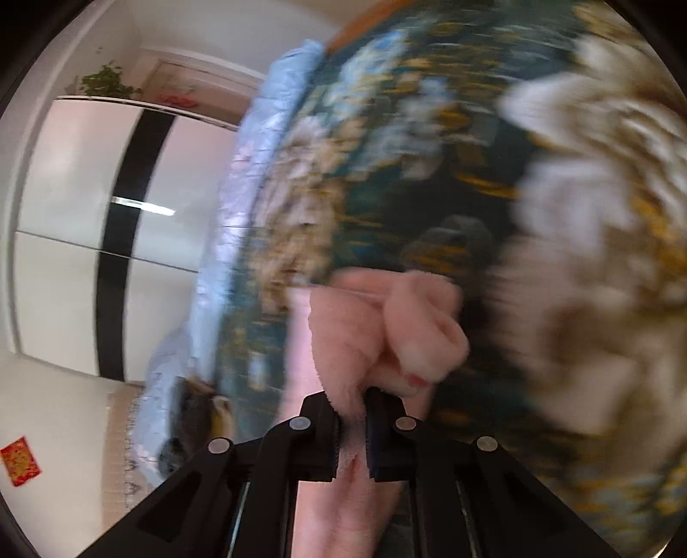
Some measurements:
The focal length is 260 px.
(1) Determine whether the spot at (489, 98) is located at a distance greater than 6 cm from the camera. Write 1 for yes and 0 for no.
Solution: 1
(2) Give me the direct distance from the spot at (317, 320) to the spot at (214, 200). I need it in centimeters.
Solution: Around 181.9 cm
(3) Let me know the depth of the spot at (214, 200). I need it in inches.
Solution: Around 60.3 in
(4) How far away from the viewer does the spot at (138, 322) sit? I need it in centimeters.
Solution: Around 149.7 cm
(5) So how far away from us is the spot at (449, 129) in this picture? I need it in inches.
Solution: Around 6.0 in
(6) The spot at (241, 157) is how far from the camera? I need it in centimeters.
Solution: Around 65.0 cm
